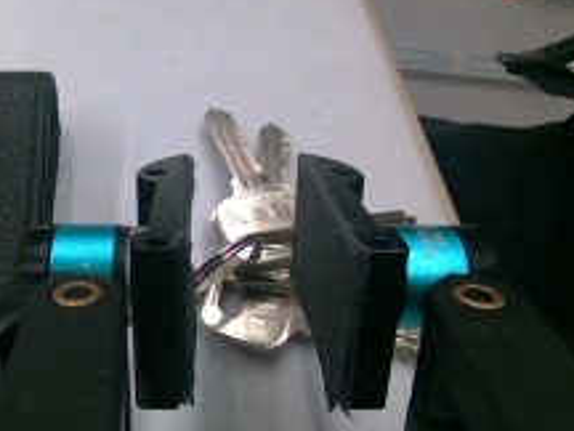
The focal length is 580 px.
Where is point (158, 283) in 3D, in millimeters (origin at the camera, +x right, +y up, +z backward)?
(-17, -9, -73)

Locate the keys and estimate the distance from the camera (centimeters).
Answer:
(245,240), 11.6 centimeters

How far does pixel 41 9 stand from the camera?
172mm

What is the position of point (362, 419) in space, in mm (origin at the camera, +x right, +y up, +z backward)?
(15, -41, -121)

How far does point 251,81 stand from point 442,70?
3.361 ft

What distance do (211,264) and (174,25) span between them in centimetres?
10.1

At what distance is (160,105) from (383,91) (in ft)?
0.227

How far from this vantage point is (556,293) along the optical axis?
0.258 m

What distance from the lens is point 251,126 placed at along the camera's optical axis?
16.2 cm

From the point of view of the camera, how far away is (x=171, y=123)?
15.6 cm

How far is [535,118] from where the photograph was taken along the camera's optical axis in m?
1.099

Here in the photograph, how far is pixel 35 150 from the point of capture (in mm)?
120

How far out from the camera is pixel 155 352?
76 mm

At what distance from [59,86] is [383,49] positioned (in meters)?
0.105

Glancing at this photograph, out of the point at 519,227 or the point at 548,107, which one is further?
the point at 548,107

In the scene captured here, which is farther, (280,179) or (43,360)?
(280,179)

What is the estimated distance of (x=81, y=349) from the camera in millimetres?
60

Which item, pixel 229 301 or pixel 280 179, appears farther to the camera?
pixel 280 179
